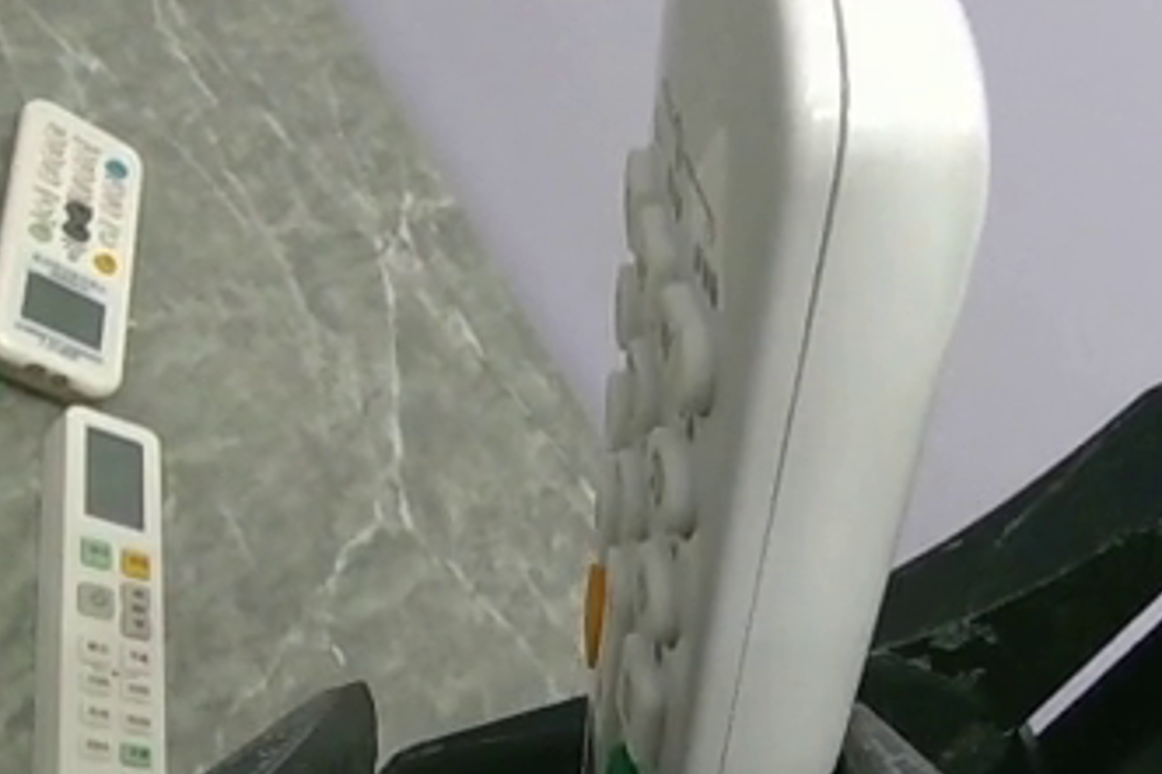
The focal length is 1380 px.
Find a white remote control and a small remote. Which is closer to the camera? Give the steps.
White remote control: at (806, 190), depth ≈ 8.9 cm
Small remote: at (99, 723), depth ≈ 42.0 cm
Depths: 8.9 < 42.0
Closer to the camera: white remote control
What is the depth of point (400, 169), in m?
0.739
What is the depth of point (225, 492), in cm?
53.2
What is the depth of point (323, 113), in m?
0.709
